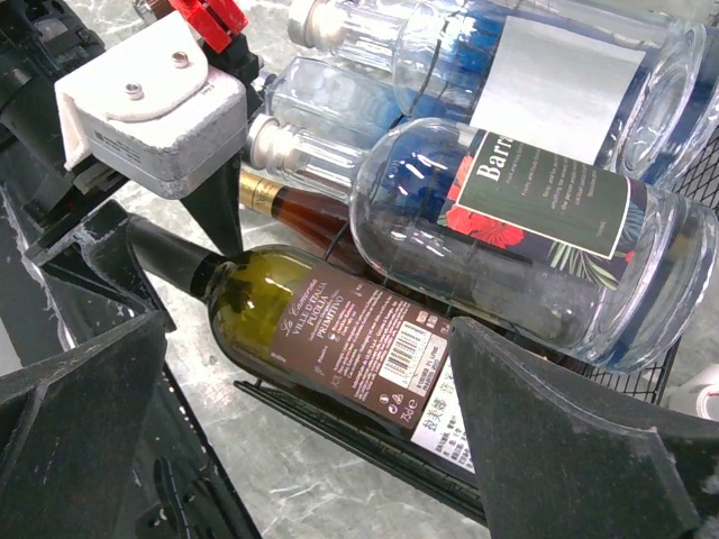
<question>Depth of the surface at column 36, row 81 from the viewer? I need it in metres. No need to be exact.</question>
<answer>Approximately 0.19 m.</answer>
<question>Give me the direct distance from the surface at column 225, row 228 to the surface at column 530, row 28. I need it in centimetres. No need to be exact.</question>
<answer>About 22 cm apart.</answer>
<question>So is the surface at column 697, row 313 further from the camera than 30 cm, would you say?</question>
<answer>Yes.</answer>
